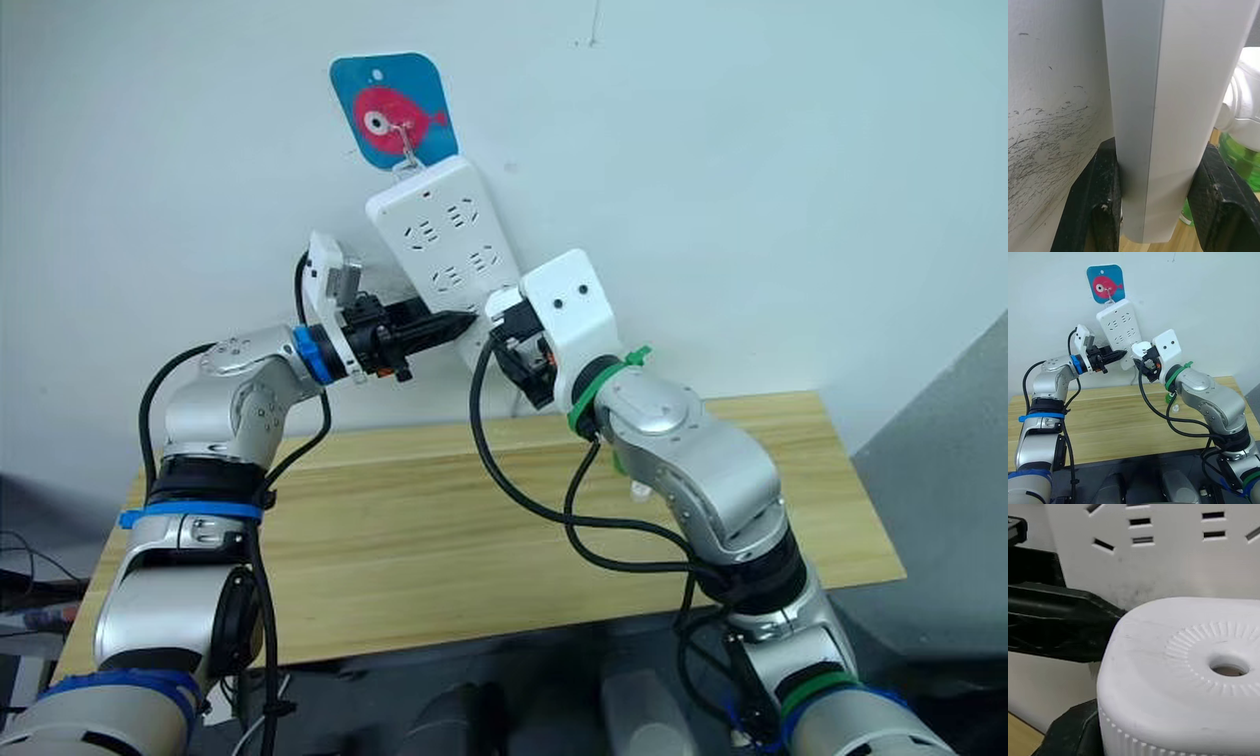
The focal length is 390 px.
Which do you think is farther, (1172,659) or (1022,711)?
(1022,711)

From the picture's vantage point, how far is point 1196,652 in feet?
0.286

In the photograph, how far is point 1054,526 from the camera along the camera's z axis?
5.32 inches

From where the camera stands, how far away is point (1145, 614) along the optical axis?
0.102 m

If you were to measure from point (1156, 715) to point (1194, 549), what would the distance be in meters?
0.073

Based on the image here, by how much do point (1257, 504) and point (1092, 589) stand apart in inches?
2.53

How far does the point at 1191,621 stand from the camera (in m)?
0.099

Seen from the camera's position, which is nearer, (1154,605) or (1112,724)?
(1112,724)

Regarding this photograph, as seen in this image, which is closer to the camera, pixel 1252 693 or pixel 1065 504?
pixel 1252 693

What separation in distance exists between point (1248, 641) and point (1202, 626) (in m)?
0.012

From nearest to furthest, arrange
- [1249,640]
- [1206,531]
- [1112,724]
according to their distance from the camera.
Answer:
1. [1112,724]
2. [1249,640]
3. [1206,531]

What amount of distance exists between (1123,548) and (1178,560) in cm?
1.9

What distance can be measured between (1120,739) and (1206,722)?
0.017 m

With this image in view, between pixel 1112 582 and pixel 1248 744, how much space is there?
3.54 inches

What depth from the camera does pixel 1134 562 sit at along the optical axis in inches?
5.26

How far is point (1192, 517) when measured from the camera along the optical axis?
0.121 meters

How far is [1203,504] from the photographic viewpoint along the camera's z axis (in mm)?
118

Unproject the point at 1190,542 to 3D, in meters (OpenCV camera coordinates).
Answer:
(0.018, -0.028, 0.125)

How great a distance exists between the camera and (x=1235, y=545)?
4.84 inches

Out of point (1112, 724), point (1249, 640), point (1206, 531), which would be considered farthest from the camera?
point (1206, 531)

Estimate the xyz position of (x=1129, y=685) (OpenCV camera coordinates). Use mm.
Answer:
(-1, 11, 74)

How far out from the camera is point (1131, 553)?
0.132 metres

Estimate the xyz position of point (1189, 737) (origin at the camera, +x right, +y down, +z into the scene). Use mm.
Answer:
(9, 18, 64)
